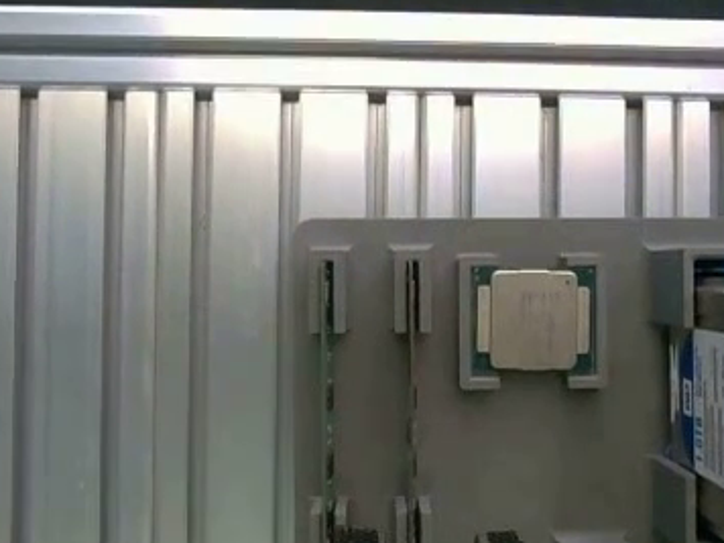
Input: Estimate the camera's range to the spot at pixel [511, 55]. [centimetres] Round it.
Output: 37 cm
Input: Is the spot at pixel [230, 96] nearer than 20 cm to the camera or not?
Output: No
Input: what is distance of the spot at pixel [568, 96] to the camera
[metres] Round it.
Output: 0.37 m
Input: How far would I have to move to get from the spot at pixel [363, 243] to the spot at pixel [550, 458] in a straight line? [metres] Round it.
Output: 0.13 m
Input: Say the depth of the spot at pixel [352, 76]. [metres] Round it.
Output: 0.37 m
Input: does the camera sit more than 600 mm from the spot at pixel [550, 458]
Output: No
